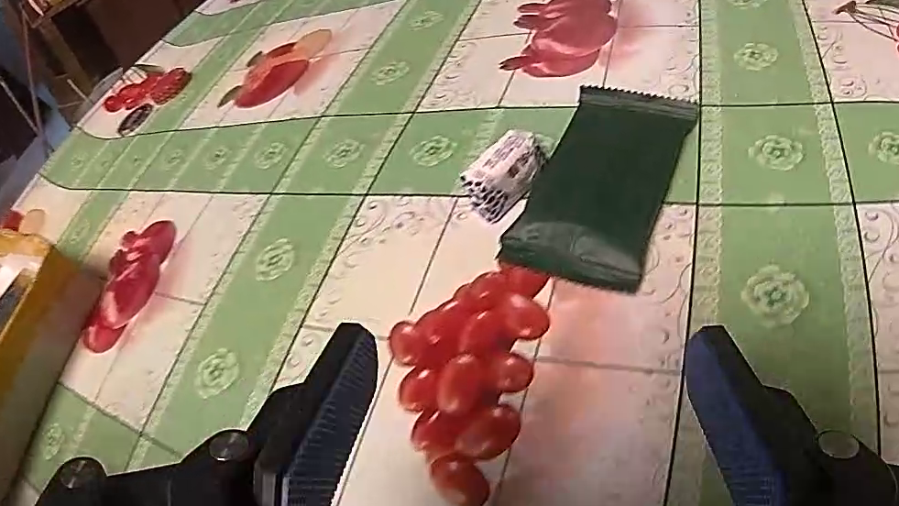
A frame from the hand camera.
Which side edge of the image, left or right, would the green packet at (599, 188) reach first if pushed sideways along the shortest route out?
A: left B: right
B
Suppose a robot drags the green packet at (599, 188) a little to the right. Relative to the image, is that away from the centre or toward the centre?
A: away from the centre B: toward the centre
A
